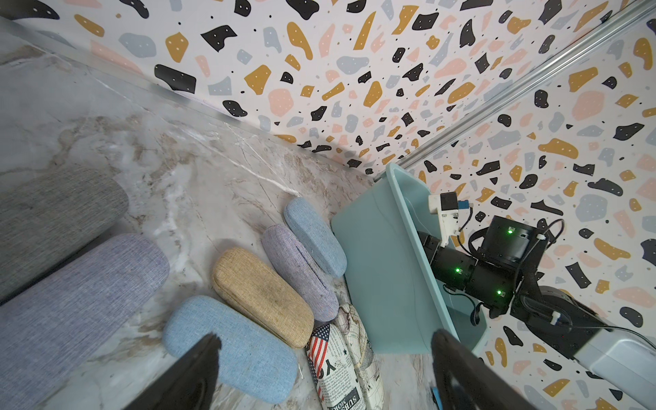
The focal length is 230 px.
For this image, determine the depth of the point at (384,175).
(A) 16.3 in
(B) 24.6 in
A
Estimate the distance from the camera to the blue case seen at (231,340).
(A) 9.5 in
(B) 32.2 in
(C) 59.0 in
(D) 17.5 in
A
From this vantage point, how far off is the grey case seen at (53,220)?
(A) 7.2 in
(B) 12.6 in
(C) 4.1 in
A
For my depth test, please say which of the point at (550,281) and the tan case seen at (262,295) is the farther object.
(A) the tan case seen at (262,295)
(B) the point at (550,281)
B
